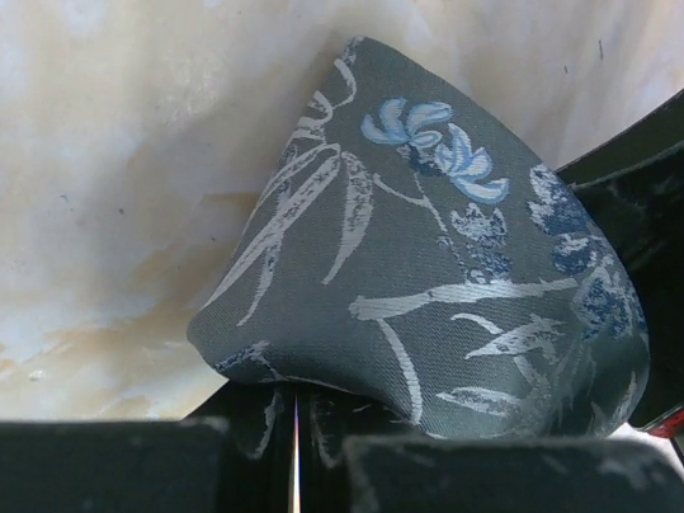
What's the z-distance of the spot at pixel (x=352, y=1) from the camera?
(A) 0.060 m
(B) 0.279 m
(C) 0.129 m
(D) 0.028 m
(C)
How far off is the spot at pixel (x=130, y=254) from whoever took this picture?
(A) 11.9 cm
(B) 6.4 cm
(A)
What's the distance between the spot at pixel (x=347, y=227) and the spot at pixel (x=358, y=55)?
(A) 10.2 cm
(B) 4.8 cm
(B)
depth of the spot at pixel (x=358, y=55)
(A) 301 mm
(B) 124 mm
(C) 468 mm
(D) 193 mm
(B)
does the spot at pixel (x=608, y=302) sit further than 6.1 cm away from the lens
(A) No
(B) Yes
(B)
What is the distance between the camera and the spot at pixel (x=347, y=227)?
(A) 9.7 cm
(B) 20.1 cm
(A)
